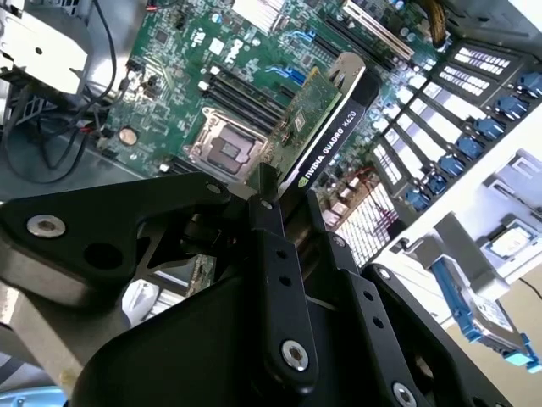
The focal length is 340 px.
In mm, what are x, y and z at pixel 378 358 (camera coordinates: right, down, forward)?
(23, 32, 70)

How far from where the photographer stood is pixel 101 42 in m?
0.358

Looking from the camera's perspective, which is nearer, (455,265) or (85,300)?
(85,300)

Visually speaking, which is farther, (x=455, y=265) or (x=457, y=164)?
(x=455, y=265)

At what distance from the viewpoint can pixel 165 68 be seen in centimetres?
36.2

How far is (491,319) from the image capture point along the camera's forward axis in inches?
16.57

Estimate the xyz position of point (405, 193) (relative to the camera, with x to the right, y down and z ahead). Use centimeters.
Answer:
(12.7, -0.8, 31.3)

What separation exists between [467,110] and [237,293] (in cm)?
29.0

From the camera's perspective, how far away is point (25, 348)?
0.065m

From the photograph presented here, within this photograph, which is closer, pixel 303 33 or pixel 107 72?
pixel 303 33

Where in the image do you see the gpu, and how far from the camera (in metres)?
(311, 114), 0.143 metres

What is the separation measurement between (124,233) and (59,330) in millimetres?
22

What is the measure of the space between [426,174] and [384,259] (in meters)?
0.087

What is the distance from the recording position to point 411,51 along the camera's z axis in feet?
1.102

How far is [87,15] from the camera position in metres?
0.344

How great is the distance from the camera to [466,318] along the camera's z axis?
0.396m

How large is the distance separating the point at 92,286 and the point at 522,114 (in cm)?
30.0

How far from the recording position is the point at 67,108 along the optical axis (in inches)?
15.39
